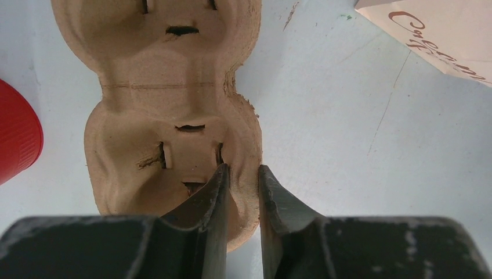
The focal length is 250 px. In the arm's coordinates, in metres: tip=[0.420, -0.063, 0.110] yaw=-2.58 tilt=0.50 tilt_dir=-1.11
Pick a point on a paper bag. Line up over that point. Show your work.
Paper bag: at (443, 27)
Spot straight below the gripper: (244, 170)
Gap right in the image: about 0.112 m
Gap up in the image: about 0.078 m
Image right, in the arm's axes = (cos(yaw), sin(yaw)) = (cos(-2.58), sin(-2.58)) = (-0.846, -0.533)
Image up, in the arm's axes = (-sin(yaw), cos(yaw)) = (0.533, -0.846)
Move = gap right * image right + gap up * image up = 0.112 * (-0.846, -0.533) + 0.078 * (0.533, -0.846) = (-0.053, -0.126) m
Target = tip + move = (0.420, -0.063) + (-0.053, -0.126) = (0.367, -0.189) m
Length of the move = sqrt((-0.053)^2 + (-0.126)^2) = 0.137 m
Lined up to begin with (within 0.02 m)? 0.137 >= 0.02, so no
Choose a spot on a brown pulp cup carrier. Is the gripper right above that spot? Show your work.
Brown pulp cup carrier: at (173, 98)
Spot straight below the gripper: (244, 170)
Gap right in the image: about -0.037 m
Gap up in the image: about 0.045 m
Image right, in the arm's axes = (cos(yaw), sin(yaw)) = (cos(-2.58), sin(-2.58)) = (-0.846, -0.533)
Image up, in the arm's axes = (-sin(yaw), cos(yaw)) = (0.533, -0.846)
Move = gap right * image right + gap up * image up = -0.037 * (-0.846, -0.533) + 0.045 * (0.533, -0.846) = (0.055, -0.018) m
Target = tip + move = (0.420, -0.063) + (0.055, -0.018) = (0.475, -0.081) m
Length of the move = sqrt(0.055^2 + (-0.018)^2) = 0.058 m
Lined up (within 0.02 m)? 0.058 >= 0.02, so no
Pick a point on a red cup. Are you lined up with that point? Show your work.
Red cup: at (21, 131)
Spot straight below the gripper: (244, 170)
Gap right in the image: about -0.189 m
Gap up in the image: about 0.002 m
Image right, in the arm's axes = (cos(yaw), sin(yaw)) = (cos(-2.58), sin(-2.58)) = (-0.846, -0.533)
Image up, in the arm's axes = (-sin(yaw), cos(yaw)) = (0.533, -0.846)
Move = gap right * image right + gap up * image up = -0.189 * (-0.846, -0.533) + 0.002 * (0.533, -0.846) = (0.161, 0.099) m
Target = tip + move = (0.420, -0.063) + (0.161, 0.099) = (0.581, 0.036) m
Length of the move = sqrt(0.161^2 + 0.099^2) = 0.189 m
Lined up (within 0.02 m)? 0.189 >= 0.02, so no
